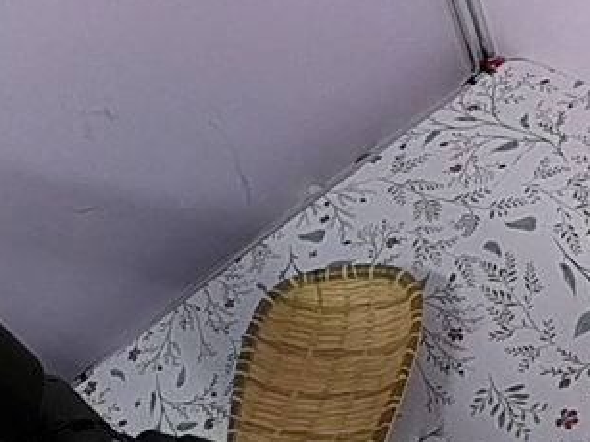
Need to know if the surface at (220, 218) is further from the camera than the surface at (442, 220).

Yep.

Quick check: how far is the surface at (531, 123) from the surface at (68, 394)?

57.7 cm.

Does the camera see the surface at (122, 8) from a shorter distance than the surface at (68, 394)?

Nope.

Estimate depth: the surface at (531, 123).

68.8 cm.

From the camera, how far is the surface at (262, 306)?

61.3 cm.

